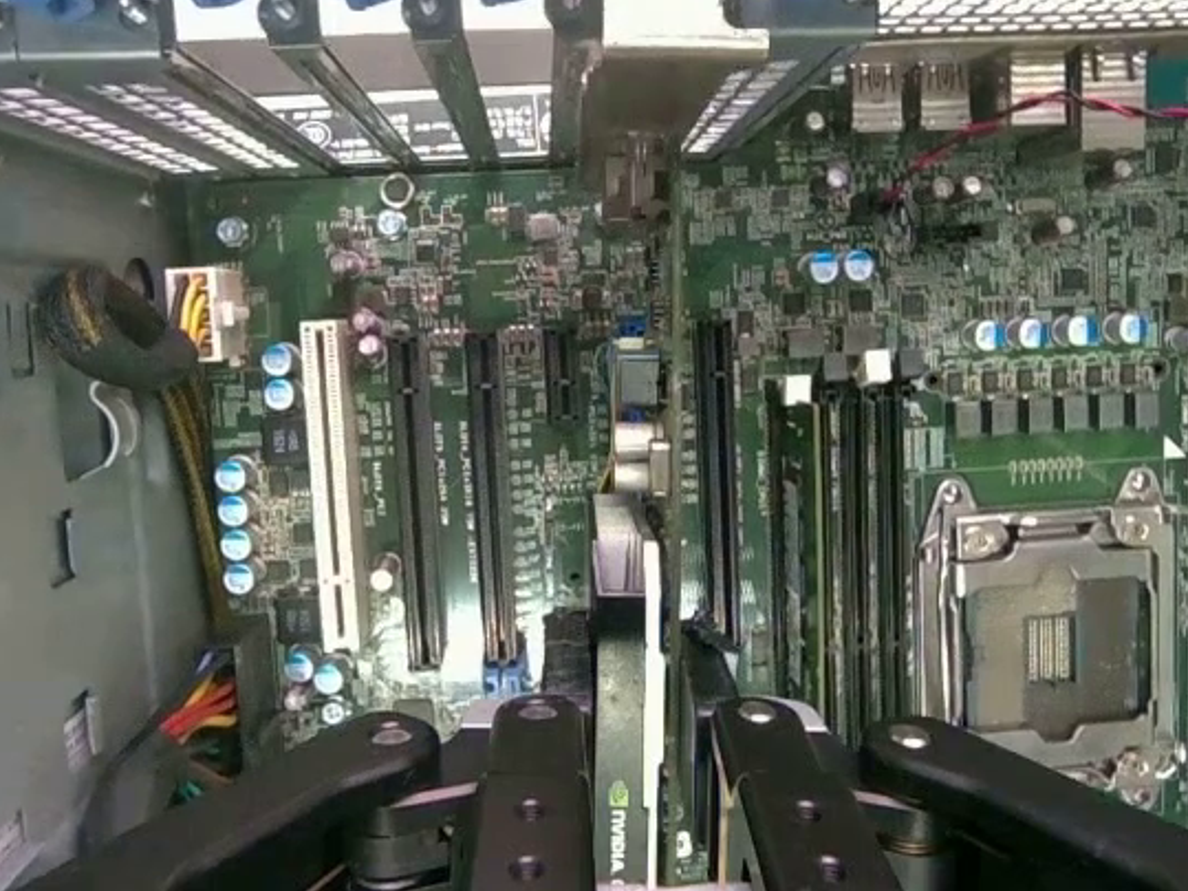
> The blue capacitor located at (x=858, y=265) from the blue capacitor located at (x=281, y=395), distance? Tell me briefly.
Roughly 15.6 centimeters in a straight line.
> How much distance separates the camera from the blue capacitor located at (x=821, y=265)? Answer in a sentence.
I'd estimate 22.9 centimeters.
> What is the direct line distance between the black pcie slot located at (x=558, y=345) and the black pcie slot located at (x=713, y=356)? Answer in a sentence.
The distance is about 4.1 centimeters.
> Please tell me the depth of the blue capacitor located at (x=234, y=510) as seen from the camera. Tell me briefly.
Maybe 22.5 centimeters.
